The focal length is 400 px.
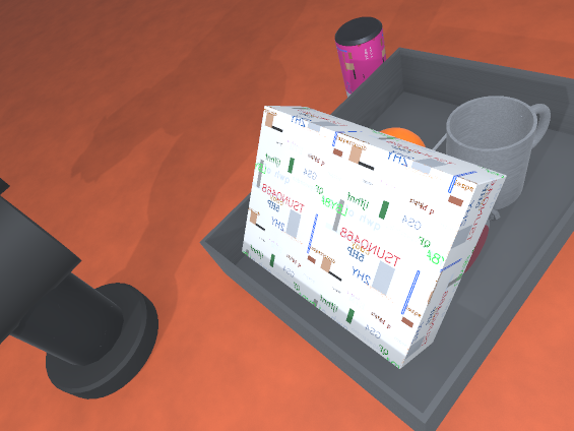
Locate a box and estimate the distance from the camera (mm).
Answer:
[365, 225], 355 mm

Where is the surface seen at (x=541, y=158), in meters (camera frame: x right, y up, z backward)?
(0.305, 0.068, -0.493)

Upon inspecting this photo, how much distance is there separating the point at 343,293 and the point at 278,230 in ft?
0.33

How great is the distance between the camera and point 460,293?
0.42 m

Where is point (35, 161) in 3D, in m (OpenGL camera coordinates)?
(-0.553, 0.118, -0.877)

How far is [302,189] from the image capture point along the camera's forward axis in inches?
15.81

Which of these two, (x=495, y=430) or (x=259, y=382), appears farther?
(x=259, y=382)

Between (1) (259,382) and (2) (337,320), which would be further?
(1) (259,382)

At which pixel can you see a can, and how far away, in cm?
(360, 50), 55.9 cm

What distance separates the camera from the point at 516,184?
445mm

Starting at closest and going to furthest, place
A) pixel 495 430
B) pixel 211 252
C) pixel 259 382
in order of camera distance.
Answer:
pixel 495 430 → pixel 259 382 → pixel 211 252

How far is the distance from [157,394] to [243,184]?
31.8cm

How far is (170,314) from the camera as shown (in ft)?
1.70

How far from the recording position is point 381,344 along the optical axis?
36.3 centimetres

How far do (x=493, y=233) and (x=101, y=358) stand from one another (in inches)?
18.56

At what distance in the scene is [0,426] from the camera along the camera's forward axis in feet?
1.60

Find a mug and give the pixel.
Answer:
(497, 131)

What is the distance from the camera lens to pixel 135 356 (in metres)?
0.46

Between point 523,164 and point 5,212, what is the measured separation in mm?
500

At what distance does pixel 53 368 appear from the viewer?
47.6 cm
